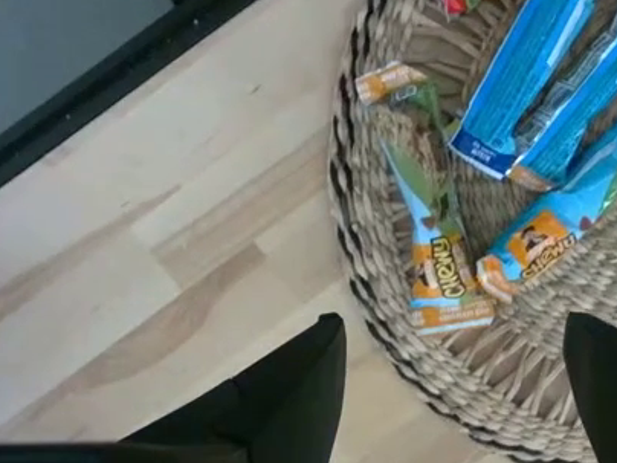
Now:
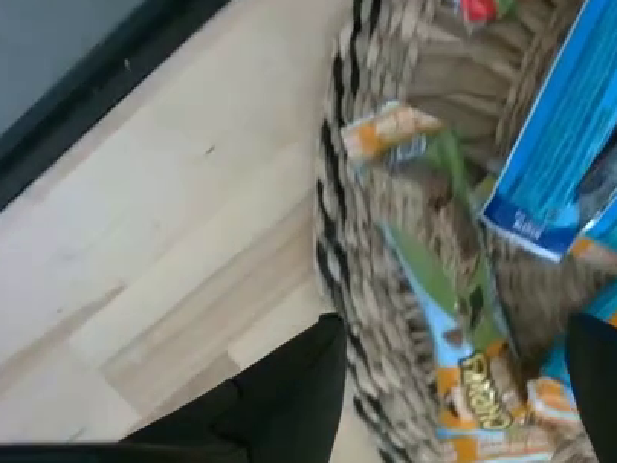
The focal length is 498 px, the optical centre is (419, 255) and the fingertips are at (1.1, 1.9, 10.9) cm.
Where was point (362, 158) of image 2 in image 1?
[370, 99]
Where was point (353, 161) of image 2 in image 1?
[362, 102]
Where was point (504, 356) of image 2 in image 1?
[462, 245]
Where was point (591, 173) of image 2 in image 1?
[524, 121]
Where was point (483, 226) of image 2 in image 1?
[450, 154]
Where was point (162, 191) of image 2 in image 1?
[216, 117]
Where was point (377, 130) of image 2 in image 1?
[382, 80]
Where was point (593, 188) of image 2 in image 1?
[525, 132]
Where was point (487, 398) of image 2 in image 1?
[449, 270]
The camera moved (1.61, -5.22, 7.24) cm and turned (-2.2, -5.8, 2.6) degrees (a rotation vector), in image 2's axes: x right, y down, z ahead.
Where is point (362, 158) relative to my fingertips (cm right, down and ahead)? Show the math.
In image 1: (370, 99)
Lens distortion: small
Without the rotation = (370, 99) rotated by (2.2, 5.8, -2.6) degrees = (413, 80)
Shift in y = 80 - 158 = -78 px
Pixels from centre = 80 - 255 = -175 px
Depth = (focal length · move down - pixels from centre · move ahead) / shift = (498 · (-5.22) - (-175) · 7.24) / (-78) = (-2599.56 - (-1267)) / (-78) = -1332.56 / (-78) = 17.1 cm
Right of the camera = (x - centre x) · depth / focal length = (362 - 419) · 17.1 / 498 = -2.0 cm
Down from the camera = (y - centre y) · depth / focal length = (158 - 255) · 17.1 / 498 = -3.3 cm
Offset = (right, down, depth) - fingertips = (-2.0, -3.3, 17.1) - (1.1, 1.9, 10.9) = (-3.1, -5.2, 6.2) cm
Between the fingers? no
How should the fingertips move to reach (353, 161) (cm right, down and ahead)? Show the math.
In image 1: (362, 102)
Lens distortion: small
Without the rotation = (362, 102) rotated by (2.2, 5.8, -2.6) degrees = (405, 84)
Shift in y = 84 - 161 = -77 px
Pixels from centre = 84 - 255 = -171 px
Depth = (focal length · move down - pixels from centre · move ahead) / shift = (498 · (-5.22) - (-171) · 7.24) / (-77) = (-2599.56 - (-1238.04)) / (-77) = -1361.52 / (-77) = 17.7 cm
Right of the camera = (x - centre x) · depth / focal length = (353 - 419) · 17.7 / 498 = -2.3 cm
Down from the camera = (y - centre y) · depth / focal length = (161 - 255) · 17.7 / 498 = -3.3 cm
Offset = (right, down, depth) - fingertips = (-2.3, -3.3, 17.7) - (1.1, 1.9, 10.9) = (-3.4, -5.2, 6.8) cm
Between the fingers? no
